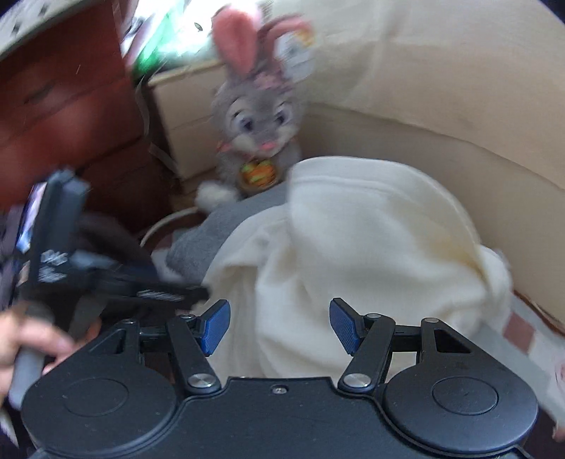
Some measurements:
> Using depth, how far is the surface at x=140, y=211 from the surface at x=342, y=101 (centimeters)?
50.1 centimeters
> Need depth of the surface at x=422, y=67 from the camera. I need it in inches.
12.8 inches
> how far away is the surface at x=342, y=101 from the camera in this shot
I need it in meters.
0.511 meters
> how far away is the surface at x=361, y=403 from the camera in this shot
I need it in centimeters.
5.0 centimeters
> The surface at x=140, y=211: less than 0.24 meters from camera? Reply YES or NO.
NO
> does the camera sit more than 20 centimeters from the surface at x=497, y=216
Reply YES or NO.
YES
